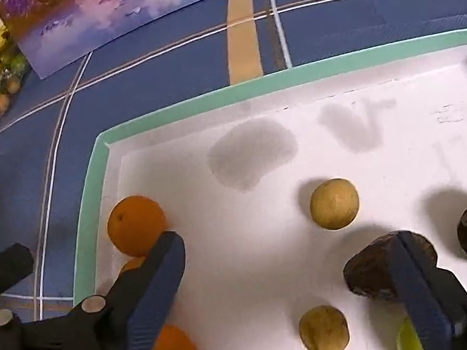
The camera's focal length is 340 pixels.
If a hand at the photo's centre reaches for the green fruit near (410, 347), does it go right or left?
right

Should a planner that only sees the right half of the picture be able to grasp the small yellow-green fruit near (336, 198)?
yes

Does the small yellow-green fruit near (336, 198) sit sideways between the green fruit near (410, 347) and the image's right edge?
no

